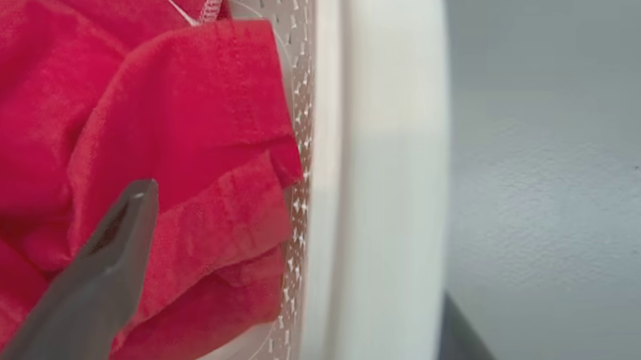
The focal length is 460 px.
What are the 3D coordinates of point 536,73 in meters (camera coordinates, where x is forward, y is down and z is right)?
(0.203, -0.044, 0.089)

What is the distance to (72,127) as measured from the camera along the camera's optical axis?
134 mm

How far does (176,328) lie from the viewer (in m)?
0.138

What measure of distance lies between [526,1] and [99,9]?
0.171 meters

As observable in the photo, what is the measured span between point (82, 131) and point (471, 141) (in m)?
0.152

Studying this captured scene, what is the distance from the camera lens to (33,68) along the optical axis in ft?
0.443

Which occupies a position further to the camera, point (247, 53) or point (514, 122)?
point (514, 122)

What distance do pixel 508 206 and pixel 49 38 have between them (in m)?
0.183

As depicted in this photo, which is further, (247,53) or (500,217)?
(500,217)

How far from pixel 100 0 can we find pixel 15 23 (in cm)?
2.8

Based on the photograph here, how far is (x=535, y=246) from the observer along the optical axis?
0.646ft

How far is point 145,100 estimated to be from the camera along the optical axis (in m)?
0.135

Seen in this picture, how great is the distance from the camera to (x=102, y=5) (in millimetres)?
146

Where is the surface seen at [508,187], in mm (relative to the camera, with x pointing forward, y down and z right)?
(201, 3, 77)

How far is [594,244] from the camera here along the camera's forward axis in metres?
0.193

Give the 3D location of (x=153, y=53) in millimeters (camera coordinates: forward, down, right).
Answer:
(133, -38, -50)

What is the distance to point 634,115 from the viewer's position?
196 mm

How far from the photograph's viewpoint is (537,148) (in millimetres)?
201

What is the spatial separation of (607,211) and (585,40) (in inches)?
2.76

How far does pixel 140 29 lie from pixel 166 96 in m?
0.032
